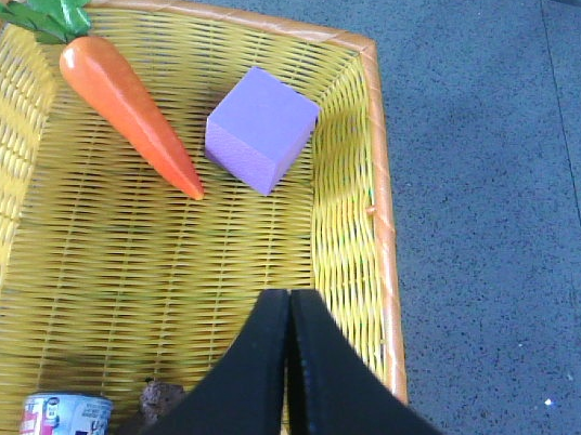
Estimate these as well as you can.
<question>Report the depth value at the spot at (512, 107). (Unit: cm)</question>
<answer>52.2</answer>
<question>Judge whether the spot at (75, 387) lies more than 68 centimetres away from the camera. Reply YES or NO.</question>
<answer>NO.</answer>
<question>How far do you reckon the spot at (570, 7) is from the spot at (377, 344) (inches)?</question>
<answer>18.9</answer>
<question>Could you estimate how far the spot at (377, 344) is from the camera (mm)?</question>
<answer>342</answer>
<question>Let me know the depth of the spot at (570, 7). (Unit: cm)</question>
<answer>59.5</answer>
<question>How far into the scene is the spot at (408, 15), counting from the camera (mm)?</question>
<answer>536</answer>
